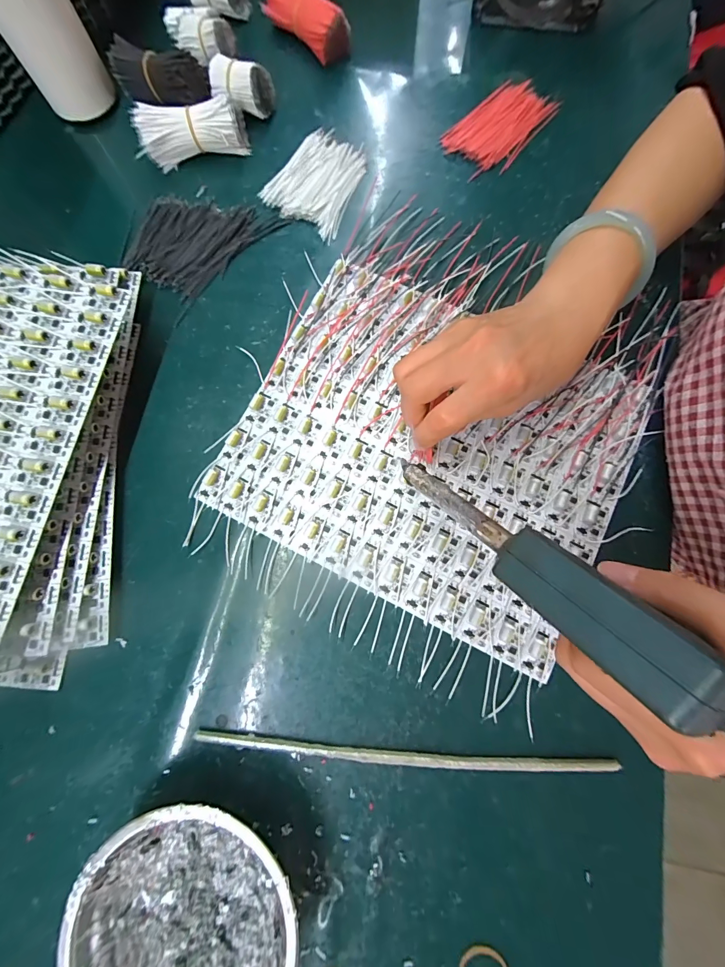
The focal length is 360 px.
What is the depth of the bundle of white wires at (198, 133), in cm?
32.7
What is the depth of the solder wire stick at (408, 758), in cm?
24.0
